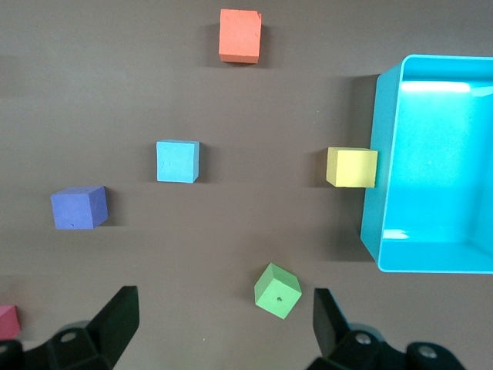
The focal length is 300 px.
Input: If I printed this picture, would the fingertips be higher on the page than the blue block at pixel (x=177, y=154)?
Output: No.
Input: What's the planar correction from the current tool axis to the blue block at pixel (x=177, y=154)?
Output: 9.8 cm left / 7.3 cm up.
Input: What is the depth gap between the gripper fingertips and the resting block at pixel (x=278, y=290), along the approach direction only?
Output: Around 33.9 cm.
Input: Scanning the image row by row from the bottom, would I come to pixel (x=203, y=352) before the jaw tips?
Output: Yes.
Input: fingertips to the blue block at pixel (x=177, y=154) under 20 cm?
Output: No.
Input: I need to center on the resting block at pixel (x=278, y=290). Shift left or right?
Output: Right.
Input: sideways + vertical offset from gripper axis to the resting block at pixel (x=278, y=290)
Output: 6.6 cm right / 16.4 cm down.
